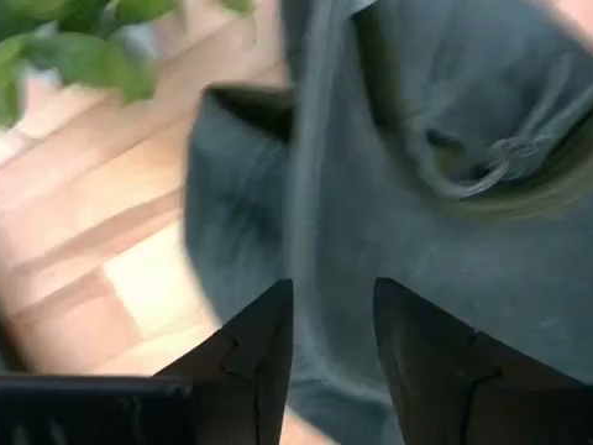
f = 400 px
(1) What distance is the point at [413, 406] from the camera at?
Solution: I'd estimate 0.080 m.
(2) The point at [414, 344] or the point at [197, 310]: which one is farther away from the camera?
Solution: Farther: the point at [197, 310]
(3) Which one is more in the foreground, the point at [132, 189] or the point at [503, 377]?
Solution: The closer one is the point at [503, 377].
(4) Estimate the distance from the camera to the point at [62, 305].
Solution: It's about 0.205 m away.
(5) What is the depth value of the point at [463, 397]?
Solution: Close to 0.062 m.
(6) How far do you reckon the point at [197, 310] is from the point at [414, 344]?
Solution: approx 0.153 m
